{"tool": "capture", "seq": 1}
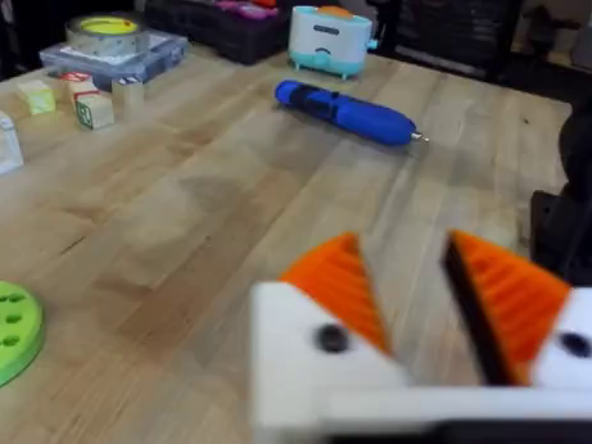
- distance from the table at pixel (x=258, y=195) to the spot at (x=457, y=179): 25.5 cm.
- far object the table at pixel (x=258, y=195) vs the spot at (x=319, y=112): The spot at (x=319, y=112).
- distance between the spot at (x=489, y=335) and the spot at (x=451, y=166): 51.0 cm.
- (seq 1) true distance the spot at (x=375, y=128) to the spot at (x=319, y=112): 8.4 cm.
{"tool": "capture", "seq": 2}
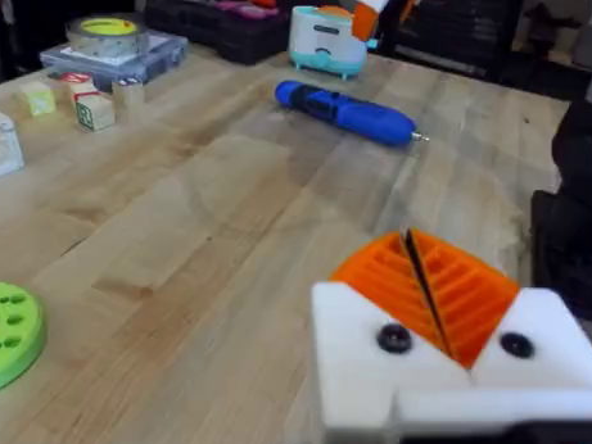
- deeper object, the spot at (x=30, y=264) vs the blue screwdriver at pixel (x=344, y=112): The blue screwdriver at pixel (x=344, y=112).
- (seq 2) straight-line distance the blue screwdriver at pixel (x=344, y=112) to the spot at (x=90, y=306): 40.5 cm.
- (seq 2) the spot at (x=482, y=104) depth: 79.2 cm.
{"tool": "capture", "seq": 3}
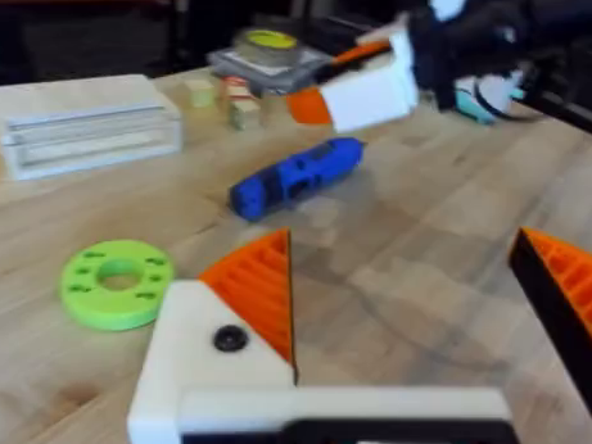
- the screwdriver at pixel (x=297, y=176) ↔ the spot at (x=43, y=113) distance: 27.4 cm.
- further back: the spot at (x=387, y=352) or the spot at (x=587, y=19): The spot at (x=387, y=352).
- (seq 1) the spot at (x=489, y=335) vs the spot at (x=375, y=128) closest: The spot at (x=489, y=335).
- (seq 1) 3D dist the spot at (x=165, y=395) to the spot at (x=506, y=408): 25.8 cm.
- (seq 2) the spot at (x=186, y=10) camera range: 82.1 cm.
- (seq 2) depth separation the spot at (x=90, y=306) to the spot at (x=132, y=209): 9.9 cm.
